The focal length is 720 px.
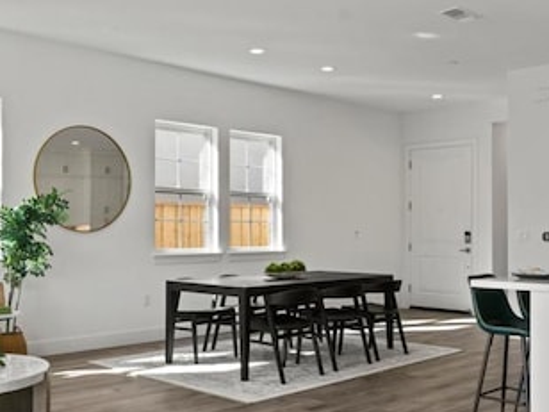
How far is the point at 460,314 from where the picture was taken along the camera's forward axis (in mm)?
9163

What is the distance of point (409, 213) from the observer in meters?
9.98

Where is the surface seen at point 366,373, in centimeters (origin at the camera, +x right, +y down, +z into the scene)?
(71, 129, 549)

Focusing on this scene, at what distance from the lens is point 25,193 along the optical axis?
6.22 meters

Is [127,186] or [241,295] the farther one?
[127,186]

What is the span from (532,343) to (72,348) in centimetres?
428

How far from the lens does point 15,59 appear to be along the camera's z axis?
6.17 meters

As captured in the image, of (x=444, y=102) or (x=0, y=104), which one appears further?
(x=444, y=102)

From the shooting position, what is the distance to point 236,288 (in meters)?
5.26

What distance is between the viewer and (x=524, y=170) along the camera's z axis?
7.11 m

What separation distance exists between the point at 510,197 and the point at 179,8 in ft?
12.6

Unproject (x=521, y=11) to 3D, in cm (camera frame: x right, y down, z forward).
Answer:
(183, -144, 537)

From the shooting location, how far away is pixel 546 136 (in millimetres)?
6983

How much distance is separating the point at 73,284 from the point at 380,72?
3688 mm

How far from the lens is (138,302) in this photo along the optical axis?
274 inches

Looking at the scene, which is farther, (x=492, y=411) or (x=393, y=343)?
(x=393, y=343)

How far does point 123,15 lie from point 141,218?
218cm

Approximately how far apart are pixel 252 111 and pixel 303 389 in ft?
13.0

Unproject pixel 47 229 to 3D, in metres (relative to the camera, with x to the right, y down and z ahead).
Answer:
(-1.99, 0.20, 6.31)

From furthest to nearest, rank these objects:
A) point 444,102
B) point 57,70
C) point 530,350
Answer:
1. point 444,102
2. point 57,70
3. point 530,350

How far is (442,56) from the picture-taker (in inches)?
266

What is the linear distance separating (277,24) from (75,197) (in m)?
2.41

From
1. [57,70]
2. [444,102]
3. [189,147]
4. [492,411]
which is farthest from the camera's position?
[444,102]
